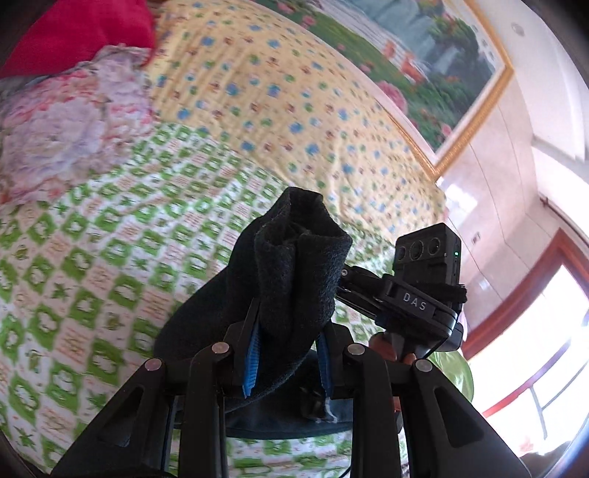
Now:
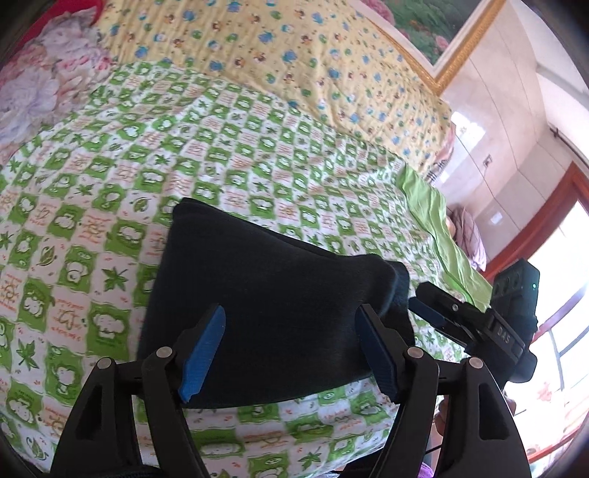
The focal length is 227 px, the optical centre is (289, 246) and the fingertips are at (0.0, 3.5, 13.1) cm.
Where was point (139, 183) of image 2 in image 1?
[188, 267]
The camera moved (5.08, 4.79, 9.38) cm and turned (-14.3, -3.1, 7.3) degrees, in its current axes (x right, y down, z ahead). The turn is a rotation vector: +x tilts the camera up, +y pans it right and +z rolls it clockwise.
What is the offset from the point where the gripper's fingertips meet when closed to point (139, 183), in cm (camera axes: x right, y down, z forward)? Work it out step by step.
Same point in image 1: (188, 267)
Lens distortion: too large to triangulate
Estimated depth ≈ 22.8 cm
Right of the camera ≈ -18.5 cm
Down from the camera ≈ -7.8 cm
Offset = (right, down, depth) − fingertips = (-18.5, -7.8, 22.8) − (0.0, 3.5, 13.1) = (-18.5, -11.3, 9.7) cm
Between the fingers? no
